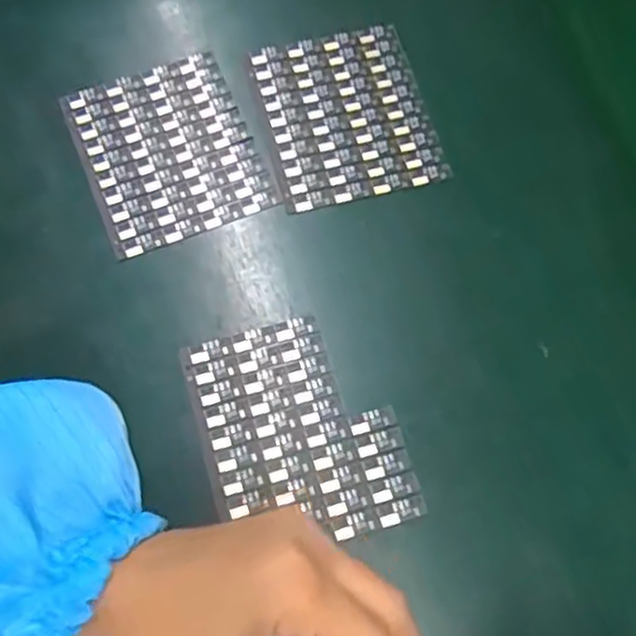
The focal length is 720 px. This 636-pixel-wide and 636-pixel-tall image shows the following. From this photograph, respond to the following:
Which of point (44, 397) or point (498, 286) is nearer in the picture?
point (44, 397)

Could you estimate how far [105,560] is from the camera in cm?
23.6

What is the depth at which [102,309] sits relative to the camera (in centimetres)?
33.0

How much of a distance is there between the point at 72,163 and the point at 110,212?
3.4cm

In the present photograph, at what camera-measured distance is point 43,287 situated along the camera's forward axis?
331 mm

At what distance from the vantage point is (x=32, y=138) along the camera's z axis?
0.360 m

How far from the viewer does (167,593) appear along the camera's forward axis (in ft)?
0.744

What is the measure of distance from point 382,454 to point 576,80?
216 mm

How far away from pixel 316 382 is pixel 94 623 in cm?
13.6

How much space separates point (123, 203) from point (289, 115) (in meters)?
0.095

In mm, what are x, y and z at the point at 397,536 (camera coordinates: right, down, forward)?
(33, 91, 298)

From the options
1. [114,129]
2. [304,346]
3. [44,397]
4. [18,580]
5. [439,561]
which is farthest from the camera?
[114,129]

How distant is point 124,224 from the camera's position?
13.49 inches

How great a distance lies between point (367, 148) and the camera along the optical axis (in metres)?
0.365

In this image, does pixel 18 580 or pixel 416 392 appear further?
pixel 416 392

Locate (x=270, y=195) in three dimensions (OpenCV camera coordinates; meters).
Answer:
(-0.023, -0.059, 0.352)

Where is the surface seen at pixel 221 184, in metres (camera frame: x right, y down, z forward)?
(-0.048, -0.065, 0.354)

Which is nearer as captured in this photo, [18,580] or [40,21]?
[18,580]

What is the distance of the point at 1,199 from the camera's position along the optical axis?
34.5 centimetres

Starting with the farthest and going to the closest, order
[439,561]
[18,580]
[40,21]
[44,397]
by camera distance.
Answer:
[40,21] > [439,561] > [44,397] > [18,580]

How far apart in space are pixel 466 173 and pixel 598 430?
137mm

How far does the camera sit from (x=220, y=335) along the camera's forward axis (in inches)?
12.80

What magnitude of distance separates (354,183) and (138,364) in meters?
0.136
